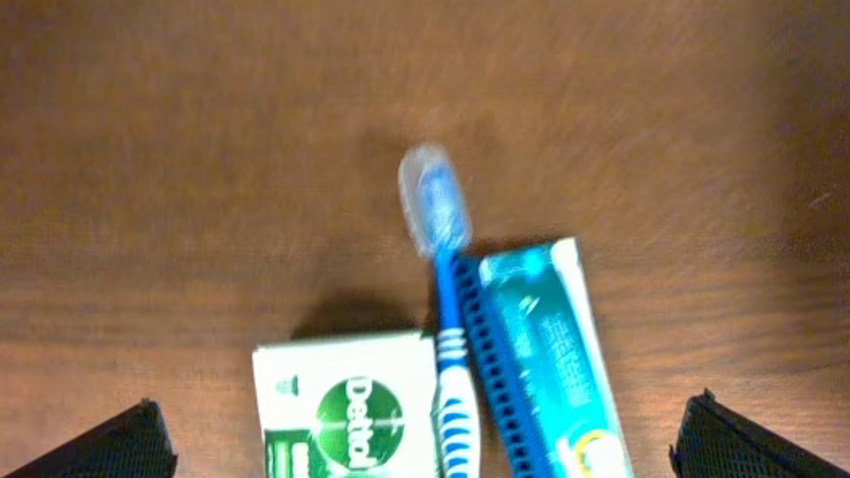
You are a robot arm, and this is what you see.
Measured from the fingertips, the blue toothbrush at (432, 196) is 8.9 cm away.
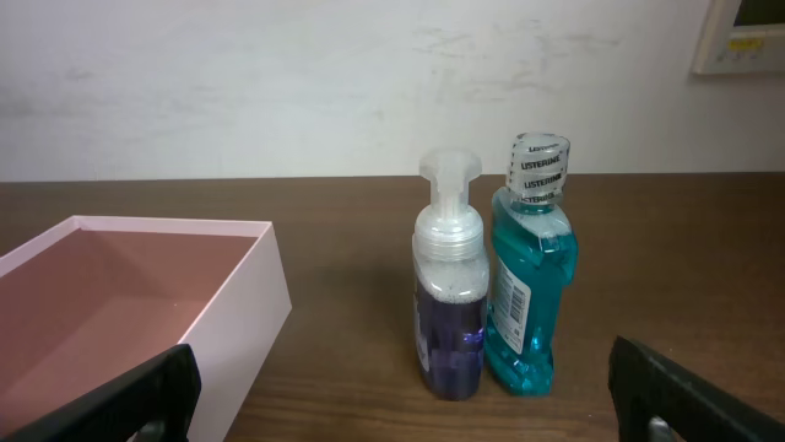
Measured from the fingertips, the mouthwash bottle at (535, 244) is 14.7 cm away.
